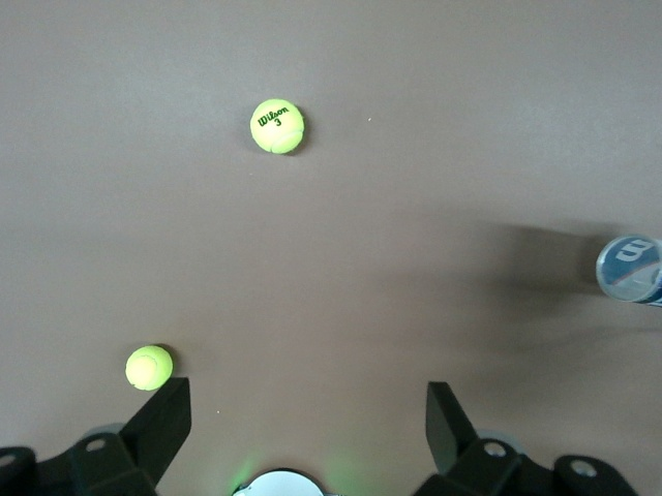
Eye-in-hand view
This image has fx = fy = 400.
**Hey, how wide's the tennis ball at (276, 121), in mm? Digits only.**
67

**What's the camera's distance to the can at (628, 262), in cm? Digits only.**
48.2

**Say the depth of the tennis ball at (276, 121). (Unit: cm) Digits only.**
49.8

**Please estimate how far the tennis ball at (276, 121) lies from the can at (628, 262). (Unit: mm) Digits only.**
464

